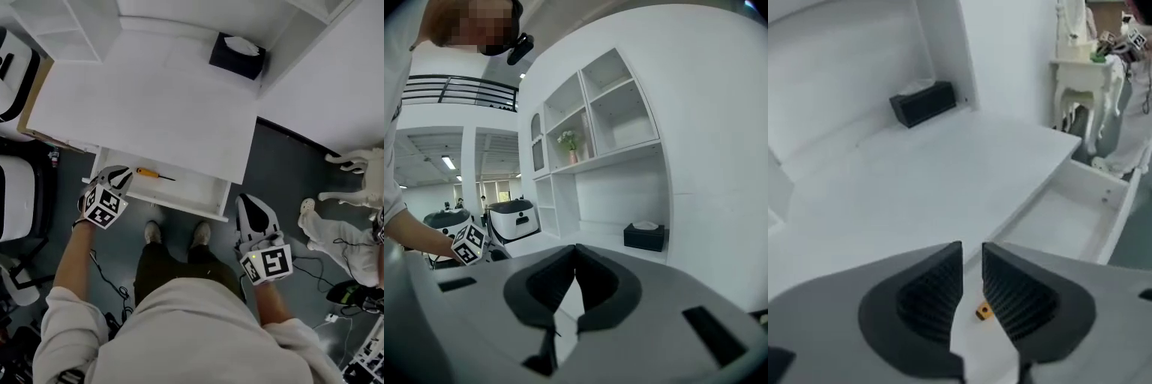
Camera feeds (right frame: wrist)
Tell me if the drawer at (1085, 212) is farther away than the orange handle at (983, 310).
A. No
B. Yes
B. Yes
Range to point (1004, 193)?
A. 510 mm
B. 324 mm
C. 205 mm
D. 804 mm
B. 324 mm
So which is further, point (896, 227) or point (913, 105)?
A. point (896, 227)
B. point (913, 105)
B. point (913, 105)
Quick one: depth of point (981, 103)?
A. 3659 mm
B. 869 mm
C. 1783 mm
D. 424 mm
B. 869 mm
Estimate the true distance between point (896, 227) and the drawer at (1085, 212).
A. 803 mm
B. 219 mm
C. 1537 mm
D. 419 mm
D. 419 mm
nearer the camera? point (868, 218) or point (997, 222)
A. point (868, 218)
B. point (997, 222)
B. point (997, 222)
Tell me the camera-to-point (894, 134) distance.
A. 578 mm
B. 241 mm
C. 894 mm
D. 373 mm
A. 578 mm
